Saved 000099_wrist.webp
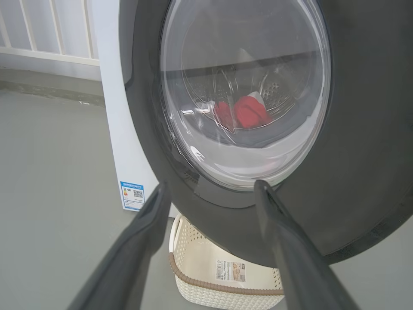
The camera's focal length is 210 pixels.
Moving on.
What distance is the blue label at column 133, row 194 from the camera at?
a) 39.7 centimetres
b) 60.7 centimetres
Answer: b
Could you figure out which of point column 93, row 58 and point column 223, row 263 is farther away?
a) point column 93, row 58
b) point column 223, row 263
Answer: a
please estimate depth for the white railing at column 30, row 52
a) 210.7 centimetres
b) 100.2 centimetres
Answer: b
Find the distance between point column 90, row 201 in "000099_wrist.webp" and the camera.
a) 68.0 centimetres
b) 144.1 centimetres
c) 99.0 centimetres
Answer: a
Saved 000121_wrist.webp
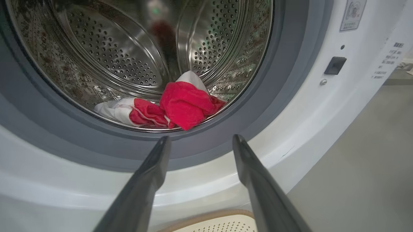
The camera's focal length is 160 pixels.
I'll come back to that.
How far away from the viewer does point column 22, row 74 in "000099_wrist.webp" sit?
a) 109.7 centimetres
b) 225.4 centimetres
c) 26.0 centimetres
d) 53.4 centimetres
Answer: a
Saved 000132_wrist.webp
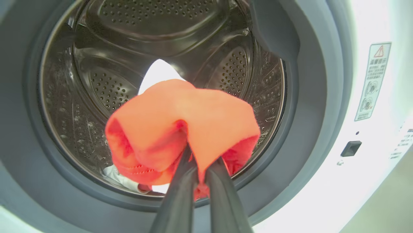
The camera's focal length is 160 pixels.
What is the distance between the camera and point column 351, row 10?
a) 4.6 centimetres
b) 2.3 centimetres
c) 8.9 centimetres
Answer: c
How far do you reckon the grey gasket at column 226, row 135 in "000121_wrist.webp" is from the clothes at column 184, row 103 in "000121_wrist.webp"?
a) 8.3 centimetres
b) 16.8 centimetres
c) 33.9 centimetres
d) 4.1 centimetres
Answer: a
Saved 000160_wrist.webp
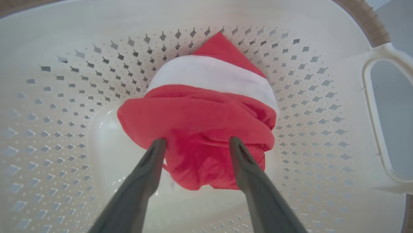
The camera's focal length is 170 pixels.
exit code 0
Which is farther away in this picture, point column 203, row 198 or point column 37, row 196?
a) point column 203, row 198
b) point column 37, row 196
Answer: a
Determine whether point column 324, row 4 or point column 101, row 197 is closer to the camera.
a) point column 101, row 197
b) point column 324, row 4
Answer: b
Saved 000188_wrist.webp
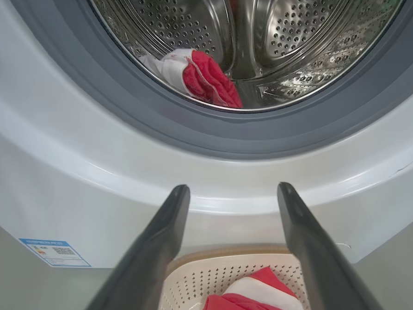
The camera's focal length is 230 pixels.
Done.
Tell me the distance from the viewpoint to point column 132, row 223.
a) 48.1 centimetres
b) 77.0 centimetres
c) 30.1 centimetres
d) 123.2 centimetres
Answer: c
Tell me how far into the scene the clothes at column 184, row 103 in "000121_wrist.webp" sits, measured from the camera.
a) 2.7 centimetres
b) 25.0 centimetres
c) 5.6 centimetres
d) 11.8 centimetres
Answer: b
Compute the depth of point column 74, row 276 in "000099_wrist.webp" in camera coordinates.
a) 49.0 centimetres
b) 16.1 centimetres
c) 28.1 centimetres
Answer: a
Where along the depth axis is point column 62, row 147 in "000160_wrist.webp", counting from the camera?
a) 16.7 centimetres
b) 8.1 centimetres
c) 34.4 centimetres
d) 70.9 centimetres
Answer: a
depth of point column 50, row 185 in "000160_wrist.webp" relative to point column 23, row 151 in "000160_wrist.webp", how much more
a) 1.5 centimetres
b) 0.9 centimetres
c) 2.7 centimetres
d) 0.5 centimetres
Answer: c
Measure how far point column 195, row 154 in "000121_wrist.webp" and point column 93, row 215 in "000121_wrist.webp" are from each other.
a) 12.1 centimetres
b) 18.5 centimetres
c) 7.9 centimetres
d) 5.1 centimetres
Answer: b
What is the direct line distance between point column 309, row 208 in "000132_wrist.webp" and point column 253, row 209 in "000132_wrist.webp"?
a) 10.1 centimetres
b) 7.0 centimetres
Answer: b
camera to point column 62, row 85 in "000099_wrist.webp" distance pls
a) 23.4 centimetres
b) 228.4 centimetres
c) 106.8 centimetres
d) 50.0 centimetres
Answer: c
